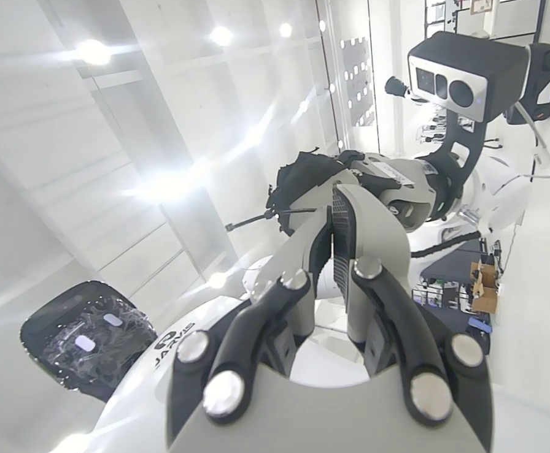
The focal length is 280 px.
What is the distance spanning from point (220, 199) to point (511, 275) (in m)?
4.32

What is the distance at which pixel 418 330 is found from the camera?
7.1 cm

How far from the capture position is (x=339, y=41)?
6.13 m

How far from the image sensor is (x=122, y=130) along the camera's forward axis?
11.818 feet

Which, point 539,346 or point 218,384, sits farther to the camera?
point 539,346

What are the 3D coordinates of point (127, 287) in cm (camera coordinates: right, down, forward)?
(-169.0, 69.8, 383.2)

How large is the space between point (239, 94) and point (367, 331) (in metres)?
5.00

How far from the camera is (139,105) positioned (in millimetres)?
3743

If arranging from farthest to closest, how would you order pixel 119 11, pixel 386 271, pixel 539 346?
pixel 119 11, pixel 539 346, pixel 386 271

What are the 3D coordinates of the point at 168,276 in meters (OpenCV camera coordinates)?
(-1.394, 0.654, 4.253)

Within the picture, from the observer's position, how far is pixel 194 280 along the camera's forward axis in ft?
15.26

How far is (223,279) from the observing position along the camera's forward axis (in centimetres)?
509.3

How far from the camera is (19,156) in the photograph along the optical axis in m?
2.77

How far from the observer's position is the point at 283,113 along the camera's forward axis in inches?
217.11

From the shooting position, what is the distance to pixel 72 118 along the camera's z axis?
9.921 ft

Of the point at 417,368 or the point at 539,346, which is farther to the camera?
the point at 539,346

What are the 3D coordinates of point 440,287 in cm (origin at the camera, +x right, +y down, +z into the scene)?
(299.4, 110.6, 452.4)

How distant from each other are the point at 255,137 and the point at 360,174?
508.0 cm

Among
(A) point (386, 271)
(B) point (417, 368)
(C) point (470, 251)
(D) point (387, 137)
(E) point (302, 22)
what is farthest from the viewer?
(D) point (387, 137)

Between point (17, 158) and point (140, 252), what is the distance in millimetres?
1532

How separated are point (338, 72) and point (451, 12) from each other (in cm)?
270.0

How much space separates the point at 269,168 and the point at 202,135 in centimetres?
167.9

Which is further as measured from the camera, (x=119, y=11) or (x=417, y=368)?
(x=119, y=11)
